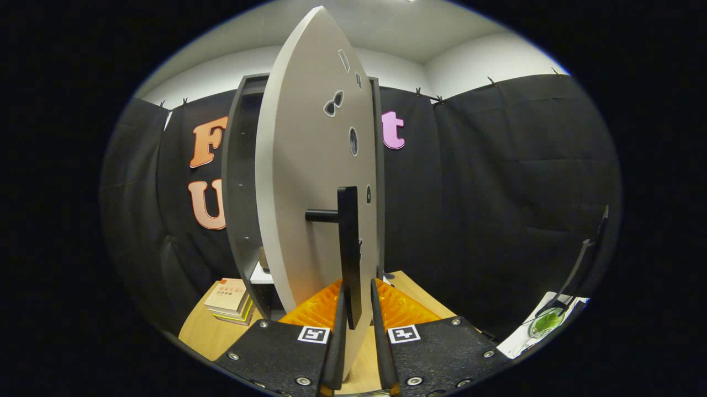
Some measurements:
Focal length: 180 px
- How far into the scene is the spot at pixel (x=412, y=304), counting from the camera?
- around 9.4 cm
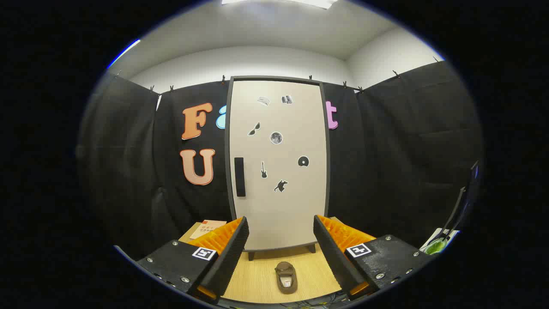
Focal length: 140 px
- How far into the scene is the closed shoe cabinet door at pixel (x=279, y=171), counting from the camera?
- around 41.7 cm
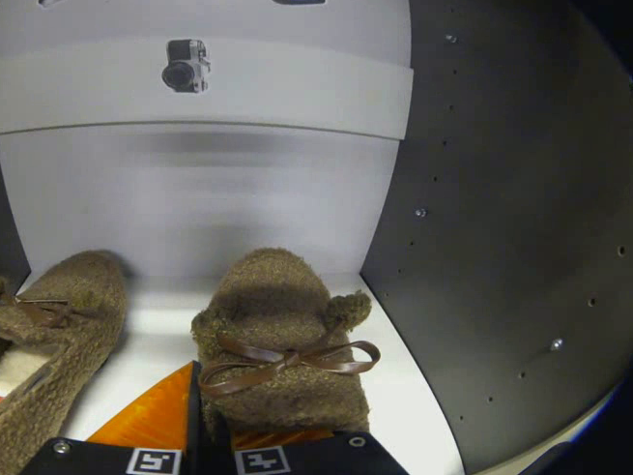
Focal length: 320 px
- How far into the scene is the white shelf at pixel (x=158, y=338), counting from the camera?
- around 20.7 cm
